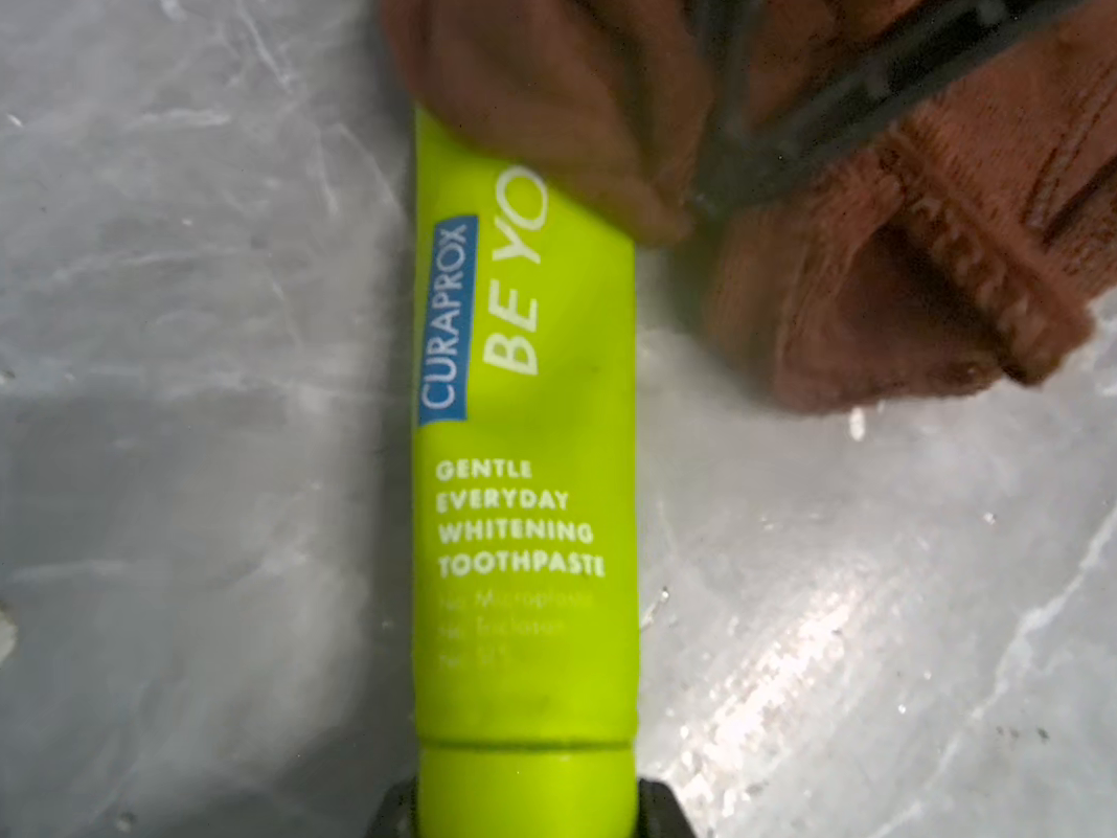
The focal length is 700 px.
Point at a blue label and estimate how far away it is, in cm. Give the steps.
Location: (452, 266)
Opposite edges: (441, 421), (455, 216)
Size in the image = √((455 − 441)² + (421 − 216)²) = 205 px
True size ≈ 2.8 cm
Depth = focal length × true size / size in the image = 700 × 2.8 / 205 = 9.6 cm
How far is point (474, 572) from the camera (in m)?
0.090
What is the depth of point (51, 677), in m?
0.102
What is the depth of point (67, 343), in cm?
11.2
